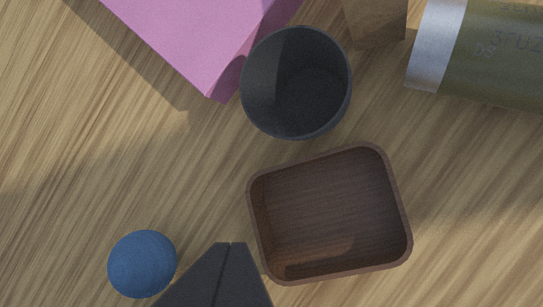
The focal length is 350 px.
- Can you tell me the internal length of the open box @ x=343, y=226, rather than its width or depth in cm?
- 7.1cm
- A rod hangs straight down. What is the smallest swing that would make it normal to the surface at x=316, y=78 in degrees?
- 0°
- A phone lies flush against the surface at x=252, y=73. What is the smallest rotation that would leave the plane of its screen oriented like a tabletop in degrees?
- 85°
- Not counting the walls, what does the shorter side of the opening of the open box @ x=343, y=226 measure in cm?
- 5.6cm
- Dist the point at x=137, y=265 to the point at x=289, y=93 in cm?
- 12.9cm
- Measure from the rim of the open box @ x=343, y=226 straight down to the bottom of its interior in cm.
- 2.1cm
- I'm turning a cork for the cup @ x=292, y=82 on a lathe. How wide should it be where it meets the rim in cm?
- 5.1cm
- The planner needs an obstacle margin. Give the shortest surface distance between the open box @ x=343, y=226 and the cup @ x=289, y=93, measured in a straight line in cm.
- 0.8cm
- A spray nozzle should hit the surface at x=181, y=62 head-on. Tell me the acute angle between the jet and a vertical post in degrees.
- 0°
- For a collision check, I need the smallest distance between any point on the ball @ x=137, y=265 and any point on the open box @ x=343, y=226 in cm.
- 5.7cm
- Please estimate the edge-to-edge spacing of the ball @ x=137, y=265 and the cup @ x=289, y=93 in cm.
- 9.3cm
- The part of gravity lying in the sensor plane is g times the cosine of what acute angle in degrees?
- 71°
